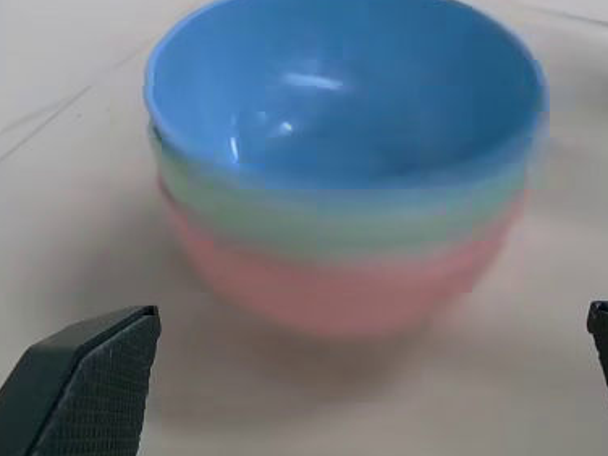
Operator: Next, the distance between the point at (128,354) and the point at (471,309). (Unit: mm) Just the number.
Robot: 190
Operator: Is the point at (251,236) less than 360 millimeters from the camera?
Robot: Yes.
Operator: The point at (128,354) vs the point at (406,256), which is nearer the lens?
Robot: point at (128,354)
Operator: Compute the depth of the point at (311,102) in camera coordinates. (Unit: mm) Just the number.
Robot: 288
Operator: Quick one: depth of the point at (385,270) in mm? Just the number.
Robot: 208
